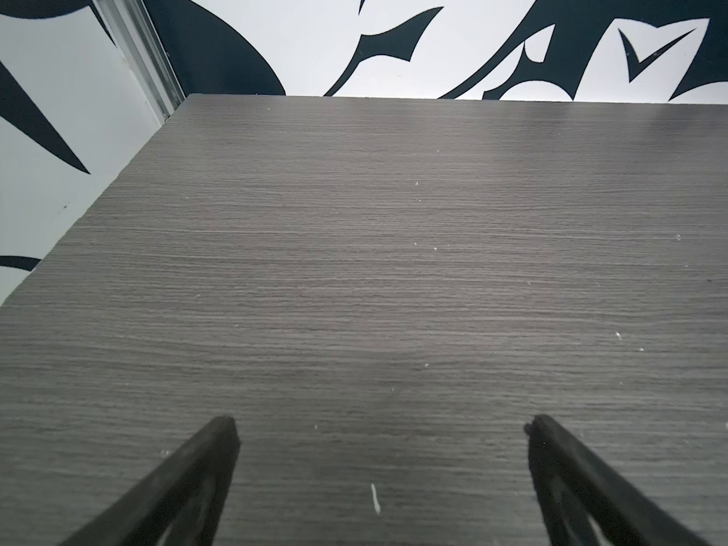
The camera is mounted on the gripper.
How far back from the lens is the point at (122, 448) (cm)?
Answer: 15.4
Camera-to-point at (717, 482) range (cm)?
Answer: 13.2
Give me the range from the camera to the point at (227, 515). [cm]
Answer: 13.5
